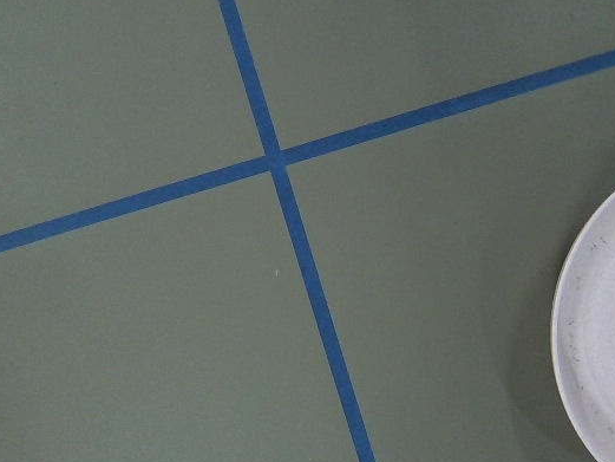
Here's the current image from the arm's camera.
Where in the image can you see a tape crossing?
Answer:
x=275, y=158
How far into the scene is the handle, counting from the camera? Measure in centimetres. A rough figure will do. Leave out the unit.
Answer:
Not in this picture
